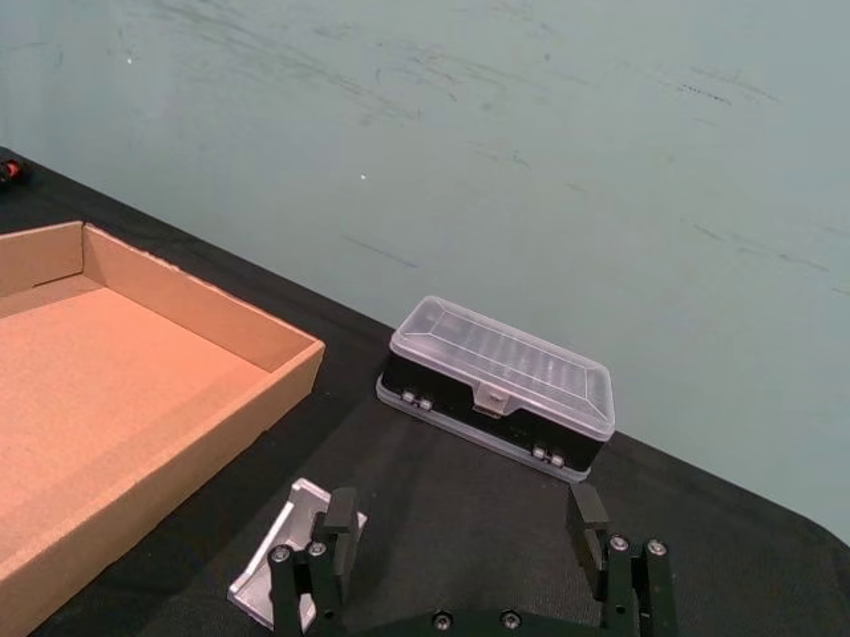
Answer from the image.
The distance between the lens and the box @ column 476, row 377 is 33.5 cm.
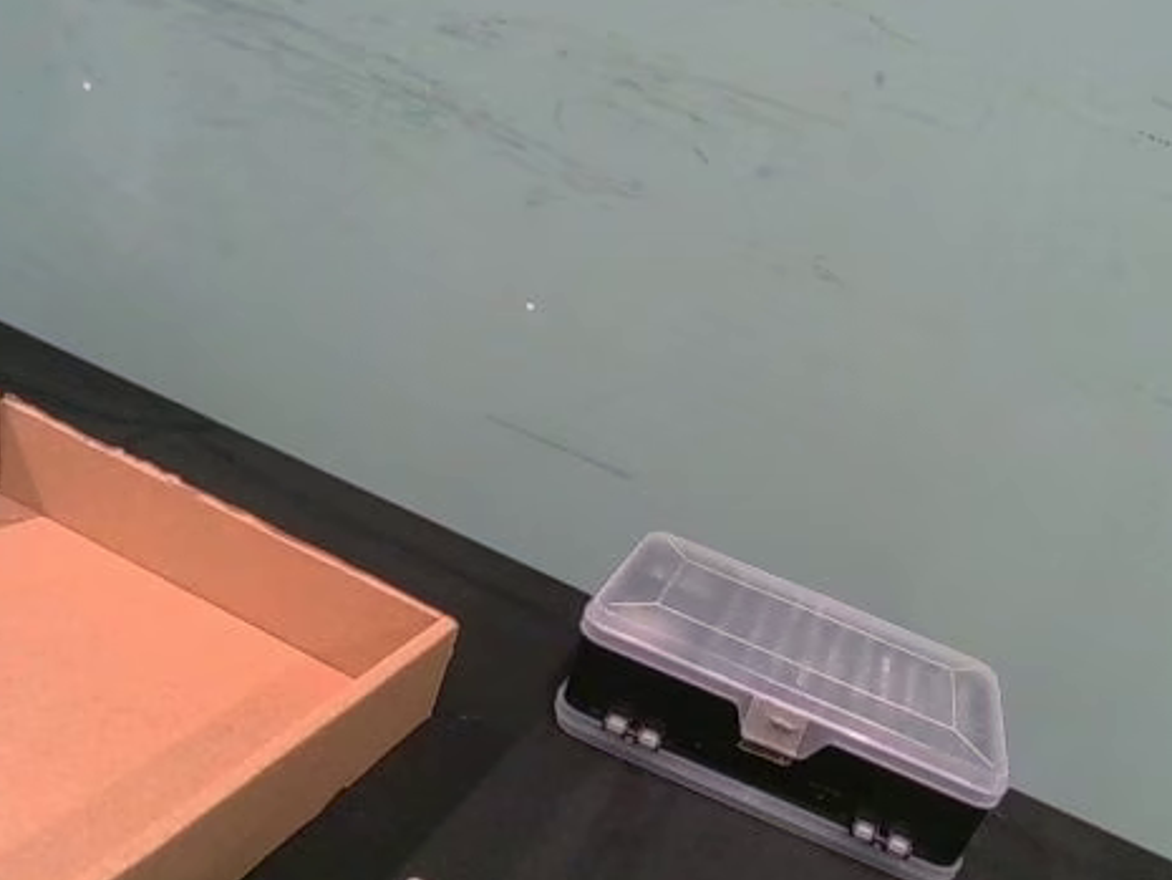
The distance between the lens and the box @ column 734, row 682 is 33.7 cm.
